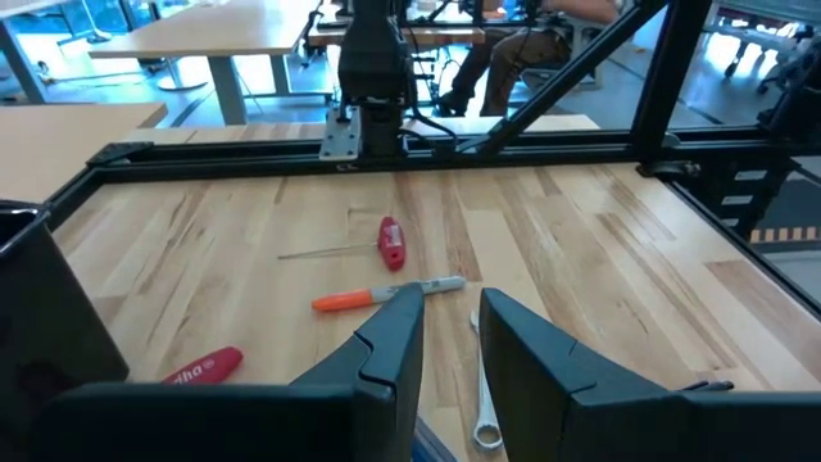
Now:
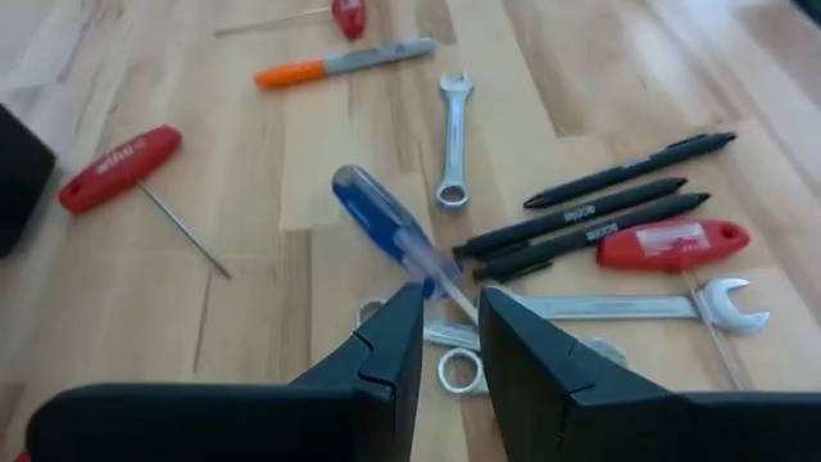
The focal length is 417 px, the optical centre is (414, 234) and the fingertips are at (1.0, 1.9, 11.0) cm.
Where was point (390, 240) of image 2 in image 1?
out of view
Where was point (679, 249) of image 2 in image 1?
out of view
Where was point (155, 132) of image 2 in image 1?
[222, 353]
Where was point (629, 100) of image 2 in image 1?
[632, 339]
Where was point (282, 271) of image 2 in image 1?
out of view
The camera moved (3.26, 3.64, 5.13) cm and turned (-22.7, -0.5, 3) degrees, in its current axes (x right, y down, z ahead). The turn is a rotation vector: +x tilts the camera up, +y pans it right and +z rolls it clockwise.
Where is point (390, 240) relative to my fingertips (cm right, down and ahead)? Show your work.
Same point in image 1: out of view, so can't triangulate
Depth by eye ~ 22.5 cm
Right of the camera = (x - centre x) * depth / focal length = (390 - 414) * 22.5 / 417 = -1.3 cm
Down from the camera = (y - centre y) * depth / focal length = (240 - 234) * 22.5 / 417 = 0.3 cm
Offset = (right, down, depth) - fingertips = (-1.3, 0.3, 22.5) - (1.0, 1.9, 11.0) = (-2.3, -1.6, 11.5) cm
Between the fingers? no
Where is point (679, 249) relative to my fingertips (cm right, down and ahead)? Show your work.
Same point in image 1: out of view, so can't triangulate
Depth by eye ~ 21.5 cm
Right of the camera = (x - centre x) * depth / focal length = (679 - 414) * 21.5 / 417 = 13.7 cm
Down from the camera = (y - centre y) * depth / focal length = (249 - 234) * 21.5 / 417 = 0.8 cm
Offset = (right, down, depth) - fingertips = (13.7, 0.8, 21.5) - (1.0, 1.9, 11.0) = (12.7, -1.1, 10.5) cm
Between the fingers? no
